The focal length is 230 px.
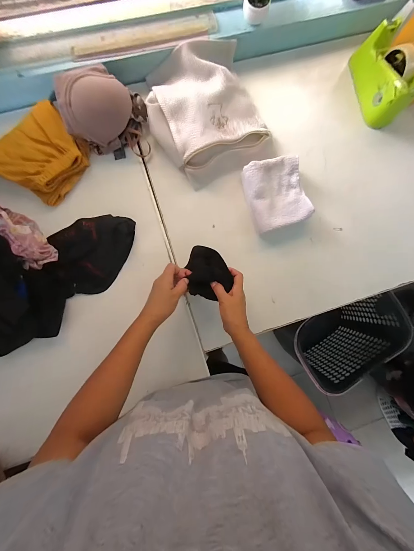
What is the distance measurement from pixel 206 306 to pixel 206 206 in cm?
25.1

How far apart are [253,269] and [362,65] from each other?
58.6 centimetres

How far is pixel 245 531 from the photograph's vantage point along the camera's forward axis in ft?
0.599

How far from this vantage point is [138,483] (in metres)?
0.199

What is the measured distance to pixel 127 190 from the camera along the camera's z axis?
56.6 centimetres

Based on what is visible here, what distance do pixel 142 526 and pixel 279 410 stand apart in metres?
0.237

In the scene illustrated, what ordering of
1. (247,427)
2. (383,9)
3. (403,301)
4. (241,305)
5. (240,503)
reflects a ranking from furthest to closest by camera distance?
1. (403,301)
2. (383,9)
3. (241,305)
4. (247,427)
5. (240,503)

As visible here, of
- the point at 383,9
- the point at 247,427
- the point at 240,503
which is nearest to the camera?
the point at 240,503

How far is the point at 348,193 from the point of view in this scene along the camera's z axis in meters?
0.611

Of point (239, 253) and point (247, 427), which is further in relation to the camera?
point (239, 253)

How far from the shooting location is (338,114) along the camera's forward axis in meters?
0.634

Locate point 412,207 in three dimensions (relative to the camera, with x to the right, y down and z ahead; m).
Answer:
(0.553, -0.183, 0.620)

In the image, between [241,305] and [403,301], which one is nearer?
[241,305]

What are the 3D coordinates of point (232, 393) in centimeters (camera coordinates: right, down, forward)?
(4.0, 18.3, 35.9)

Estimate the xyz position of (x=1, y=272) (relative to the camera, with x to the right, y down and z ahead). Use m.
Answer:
(-0.403, -0.005, 0.453)

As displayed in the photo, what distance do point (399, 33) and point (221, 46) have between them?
457 mm

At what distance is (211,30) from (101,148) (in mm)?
366

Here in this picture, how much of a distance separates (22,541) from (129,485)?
0.235 feet

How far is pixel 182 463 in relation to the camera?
0.779ft

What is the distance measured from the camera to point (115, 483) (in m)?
0.203

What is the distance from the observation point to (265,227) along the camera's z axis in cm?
54.4

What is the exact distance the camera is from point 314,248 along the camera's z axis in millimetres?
592

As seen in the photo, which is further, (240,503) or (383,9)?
(383,9)
